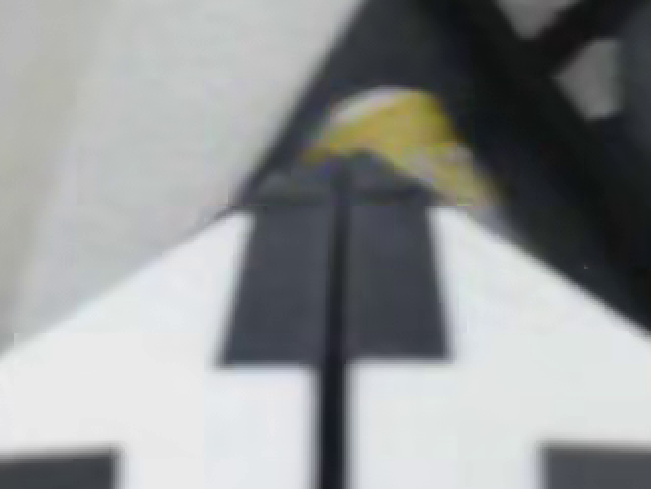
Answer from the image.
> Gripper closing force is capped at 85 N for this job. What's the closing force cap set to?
The closing force cap is 85 N.
> Measure how far point [586, 121] and the point at [382, 129] are from each other.
about 7.2 inches
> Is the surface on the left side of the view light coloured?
Yes, it's pale grey.
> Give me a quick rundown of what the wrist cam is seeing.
The view is blurry, with white gripper parts and dark pads filling the lower part of the frame. Just past the pad tips there's a yellow and white item against a dark surface. A pale grey surface is on the left, and dark bar-like shapes are at the upper right.
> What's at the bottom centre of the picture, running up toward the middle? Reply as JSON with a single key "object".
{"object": "gripper fingers with dark pads"}
